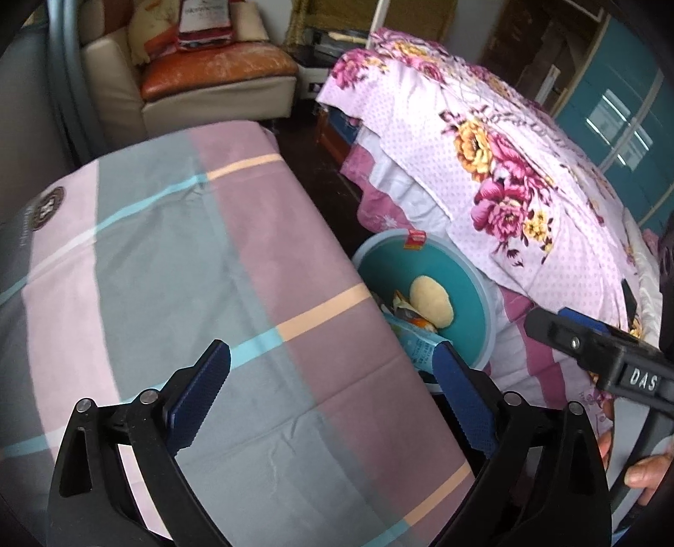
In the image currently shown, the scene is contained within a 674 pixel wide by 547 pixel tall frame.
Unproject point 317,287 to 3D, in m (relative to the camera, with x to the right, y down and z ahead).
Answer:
(-0.018, 0.012, 0.235)

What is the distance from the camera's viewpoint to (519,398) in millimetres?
65

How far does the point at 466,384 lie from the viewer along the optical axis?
8.0cm

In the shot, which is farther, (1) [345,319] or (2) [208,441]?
(1) [345,319]

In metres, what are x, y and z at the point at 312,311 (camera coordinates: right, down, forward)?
(-0.021, 0.033, 0.222)

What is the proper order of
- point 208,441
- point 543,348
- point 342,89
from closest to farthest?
point 208,441
point 543,348
point 342,89

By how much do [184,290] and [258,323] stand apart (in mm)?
74

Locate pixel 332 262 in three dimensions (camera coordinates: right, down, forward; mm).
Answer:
(-4, -10, 251)

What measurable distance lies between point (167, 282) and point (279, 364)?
0.126 m

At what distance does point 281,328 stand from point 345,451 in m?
0.115

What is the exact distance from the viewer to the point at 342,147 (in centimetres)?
76.9

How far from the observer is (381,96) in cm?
48.7

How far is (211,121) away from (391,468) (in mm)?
1160

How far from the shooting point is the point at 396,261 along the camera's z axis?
422 mm

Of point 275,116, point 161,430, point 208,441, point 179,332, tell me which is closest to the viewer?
point 161,430

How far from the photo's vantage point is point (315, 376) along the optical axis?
0.642 feet

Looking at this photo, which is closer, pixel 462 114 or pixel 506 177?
pixel 506 177

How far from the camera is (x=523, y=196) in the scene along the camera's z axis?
0.336 metres

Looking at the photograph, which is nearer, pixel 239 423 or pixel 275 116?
pixel 239 423

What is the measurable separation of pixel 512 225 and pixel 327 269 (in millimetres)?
333

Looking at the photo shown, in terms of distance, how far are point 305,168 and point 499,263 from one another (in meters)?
0.917

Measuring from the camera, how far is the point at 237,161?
29.4 centimetres

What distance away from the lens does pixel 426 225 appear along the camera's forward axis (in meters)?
0.543
